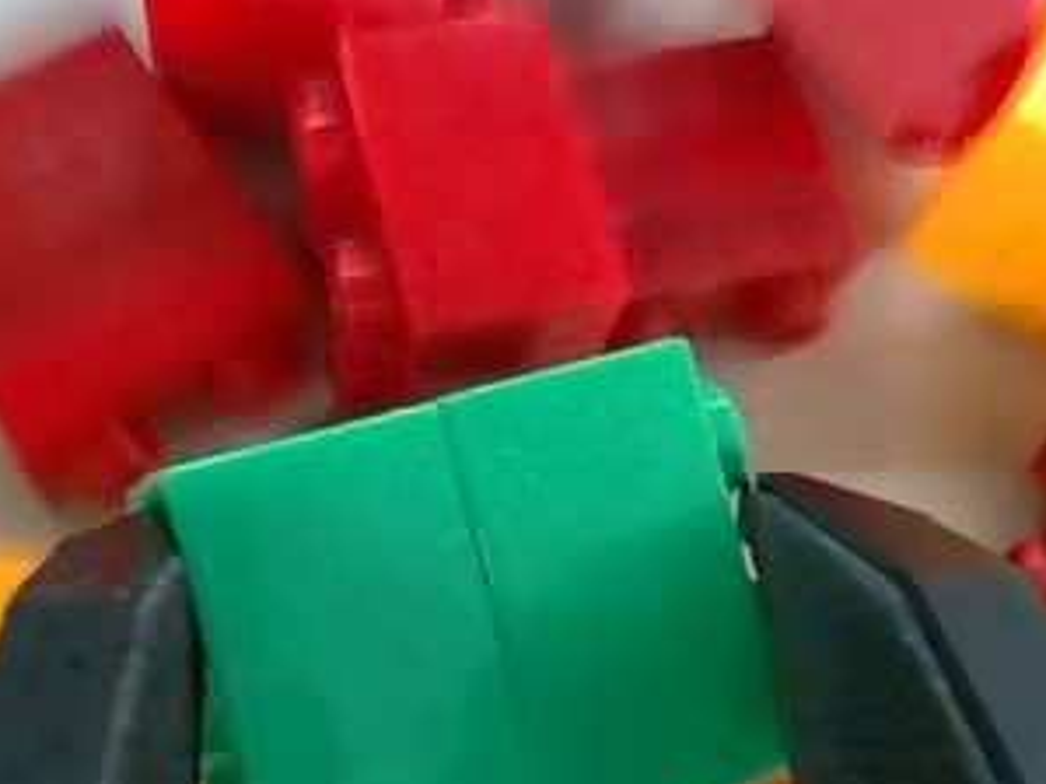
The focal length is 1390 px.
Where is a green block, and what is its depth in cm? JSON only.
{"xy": [467, 628], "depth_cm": 9.2}
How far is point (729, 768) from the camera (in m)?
0.094
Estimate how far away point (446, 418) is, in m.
0.094
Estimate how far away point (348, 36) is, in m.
0.119
